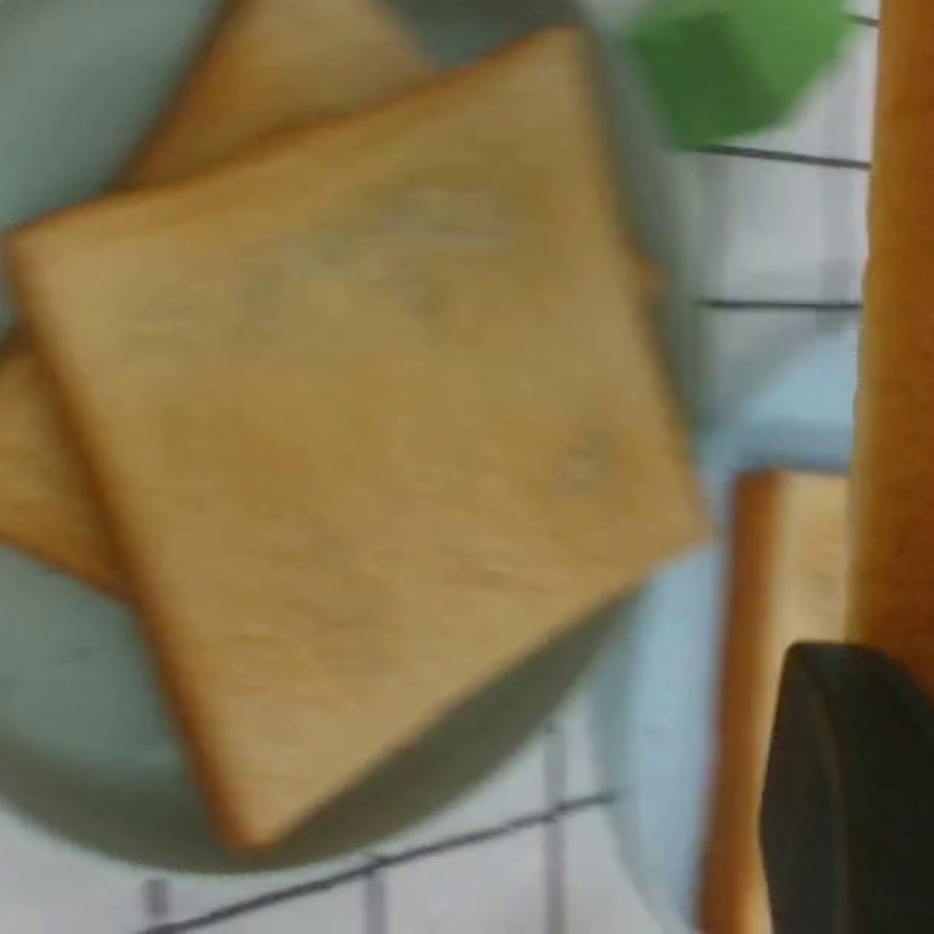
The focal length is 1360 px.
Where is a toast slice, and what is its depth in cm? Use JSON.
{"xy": [339, 326], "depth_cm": 23.5}
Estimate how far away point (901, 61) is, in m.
0.125
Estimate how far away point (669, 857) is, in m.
0.328
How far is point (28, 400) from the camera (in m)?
0.218
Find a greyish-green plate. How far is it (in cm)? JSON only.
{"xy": [3, 644], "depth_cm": 23.5}
